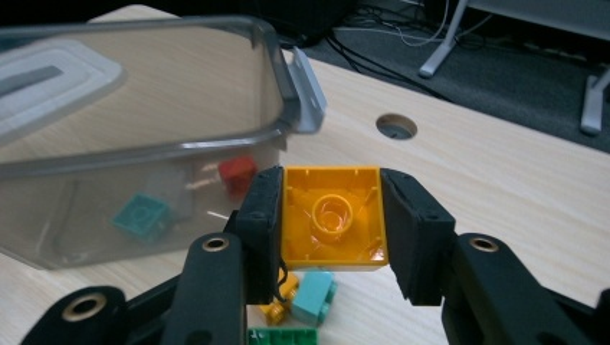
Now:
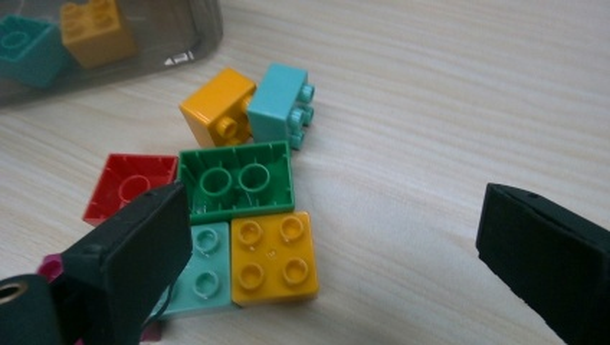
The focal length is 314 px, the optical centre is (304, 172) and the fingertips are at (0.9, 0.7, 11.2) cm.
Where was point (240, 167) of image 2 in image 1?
[282, 339]
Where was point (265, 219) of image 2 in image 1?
out of view
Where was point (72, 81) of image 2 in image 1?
[166, 241]
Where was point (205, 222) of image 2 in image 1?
out of view
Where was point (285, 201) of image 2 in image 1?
out of view
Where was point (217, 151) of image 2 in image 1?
[269, 330]
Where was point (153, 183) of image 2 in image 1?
out of view
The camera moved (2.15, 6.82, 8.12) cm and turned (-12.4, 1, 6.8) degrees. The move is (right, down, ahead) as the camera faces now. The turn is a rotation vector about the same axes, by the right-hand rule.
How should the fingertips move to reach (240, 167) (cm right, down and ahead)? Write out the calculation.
In image 1: (282, 339)
Lens distortion: small
With the camera's turn undone = (282, 339) rotated by (12.4, -1, -6.8) degrees = (293, 262)
Disparity in y = 262 − 167 = 95 px
Pixels from centre = 262 − 172 = 90 px
Depth = (focal length × move down − pixels from centre × move ahead) ÷ disparity = (314 × 6.82 − 90 × 8.12) ÷ 95 = (2141.48 − 730.8) ÷ 95 = 1410.68 ÷ 95 = 14.8 cm
Right of the camera = (x − centre x) × depth ÷ focal length = (240 − 304) × 14.8 ÷ 314 = -3.0 cm
Down from the camera = (y − centre y) × depth ÷ focal length = (167 − 172) × 14.8 ÷ 314 = -0.2 cm
From the fingertips = (right, down, depth) − fingertips = (-3.0, -0.2, 14.8) − (0.9, 0.7, 11.2) = (-3.9, -0.9, 3.6) cm
Would closing now pinch that exact spot? no
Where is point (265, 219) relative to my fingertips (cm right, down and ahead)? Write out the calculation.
In image 1: out of view, so can't triangulate
Estimated depth ≈ 12.6 cm
Right of the camera = (x − centre x) × depth ÷ focal length = (265 − 304) × 12.6 ÷ 314 = -1.6 cm
Down from the camera = (y − centre y) × depth ÷ focal length = (219 − 172) × 12.6 ÷ 314 = 1.9 cm
From the fingertips = (right, down, depth) − fingertips = (-1.6, 1.9, 12.6) − (0.9, 0.7, 11.2) = (-2.5, 1.2, 1.4) cm
Would closing now pinch that exact spot? maybe
